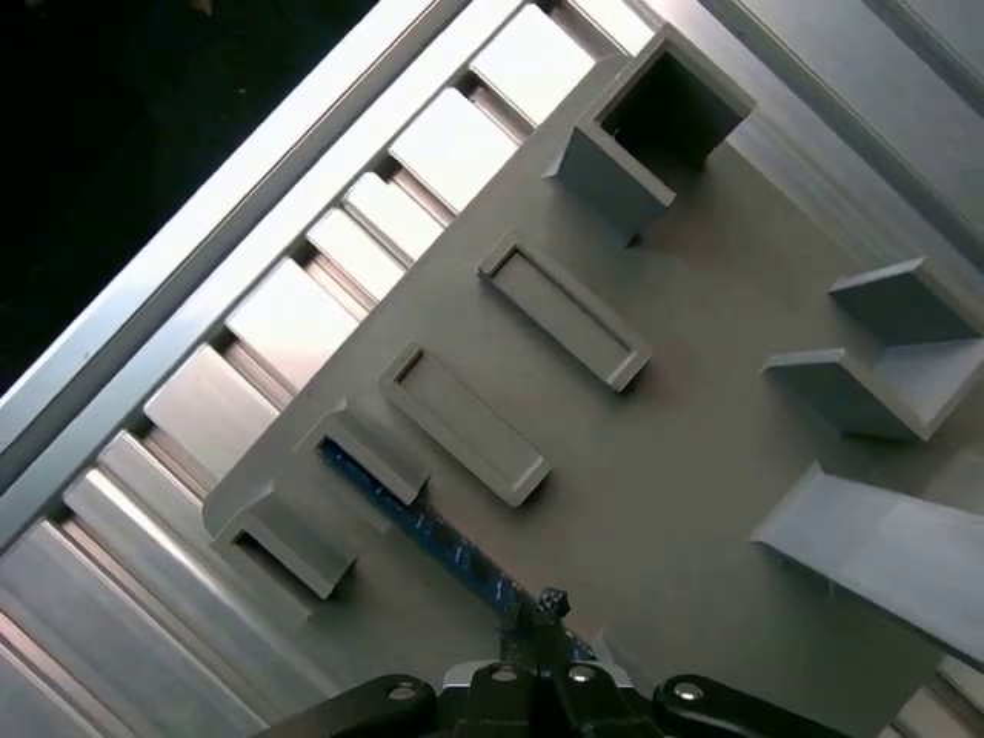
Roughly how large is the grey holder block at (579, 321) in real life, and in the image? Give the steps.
Real size ≈ 5.7 cm
Opposite edges: (496, 249), (637, 372)
Apparent size = √((637 - 496)² + (372 - 249)²) = 187 px
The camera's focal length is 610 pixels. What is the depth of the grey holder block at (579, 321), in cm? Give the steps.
Depth = focal length × real size / apparent size = 610 × 5.7 / 187 = 18.6 cm
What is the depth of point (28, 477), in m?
0.201
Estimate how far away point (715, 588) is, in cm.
19.9
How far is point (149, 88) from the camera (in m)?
1.007
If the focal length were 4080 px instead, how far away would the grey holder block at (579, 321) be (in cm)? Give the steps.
Depth = focal length × real size / apparent size = 4080 × 5.7 / 187 = 124.4 cm
